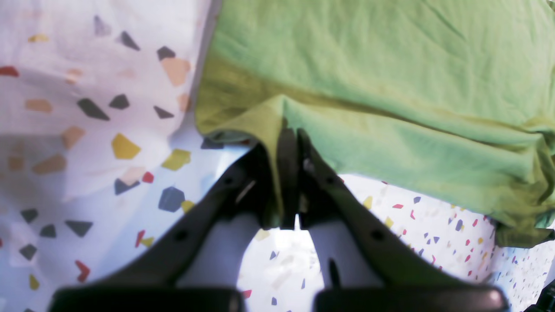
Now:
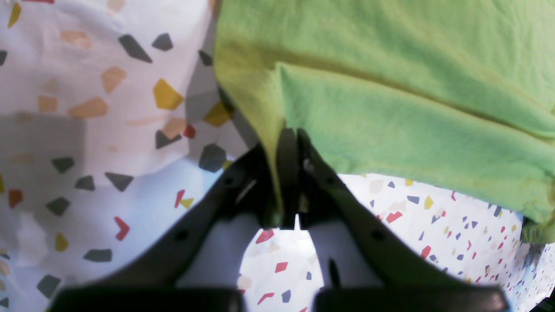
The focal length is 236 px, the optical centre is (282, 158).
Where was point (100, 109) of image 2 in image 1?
[60, 164]
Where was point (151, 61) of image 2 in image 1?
[108, 119]
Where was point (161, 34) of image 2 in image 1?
[118, 95]
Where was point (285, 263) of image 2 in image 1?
[248, 291]
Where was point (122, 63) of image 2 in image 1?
[80, 123]
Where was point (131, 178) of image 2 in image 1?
[90, 224]
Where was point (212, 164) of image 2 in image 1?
[171, 204]
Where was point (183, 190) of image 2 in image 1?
[143, 231]
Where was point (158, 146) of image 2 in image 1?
[117, 193]
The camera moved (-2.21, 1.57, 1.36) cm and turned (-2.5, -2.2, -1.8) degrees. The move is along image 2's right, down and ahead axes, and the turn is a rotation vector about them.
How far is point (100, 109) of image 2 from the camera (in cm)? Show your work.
In image 1: (60, 164)
Lens distortion: small
With the camera's turn undone = (60, 164) rotated by (2.5, 2.2, 1.8) degrees = (76, 147)
Parallax in y = 147 - 109 = 38 px
Pixels from centre = 147 - 158 = -11 px
Depth = (focal length · move down - pixels from centre · move ahead) / parallax = (236 · 1.57 - (-11) · 1.36) / 38 = (370.52 - (-14.96)) / 38 = 385.48 / 38 = 10.1 cm
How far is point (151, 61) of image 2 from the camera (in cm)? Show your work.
In image 1: (108, 119)
Lens distortion: small
With the camera's turn undone = (108, 119) rotated by (2.5, 2.2, 1.8) degrees = (122, 104)
Parallax in y = 104 - 61 = 43 px
Pixels from centre = 104 - 158 = -54 px
Depth = (focal length · move down - pixels from centre · move ahead) / parallax = (236 · 1.57 - (-54) · 1.36) / 43 = (370.52 - (-73.44)) / 43 = 443.96 / 43 = 10.3 cm
